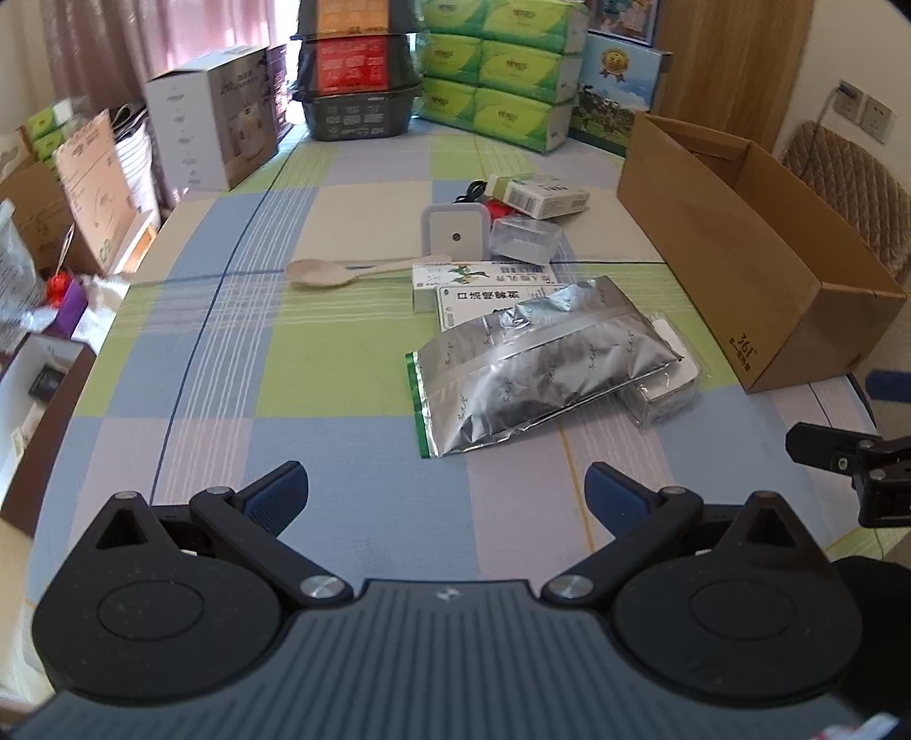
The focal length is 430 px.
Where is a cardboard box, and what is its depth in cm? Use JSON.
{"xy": [792, 294], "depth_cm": 24.4}
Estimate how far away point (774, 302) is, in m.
0.265
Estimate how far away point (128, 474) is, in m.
0.239
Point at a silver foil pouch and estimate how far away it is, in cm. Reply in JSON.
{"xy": [501, 373], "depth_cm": 26.7}
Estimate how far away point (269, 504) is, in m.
0.106
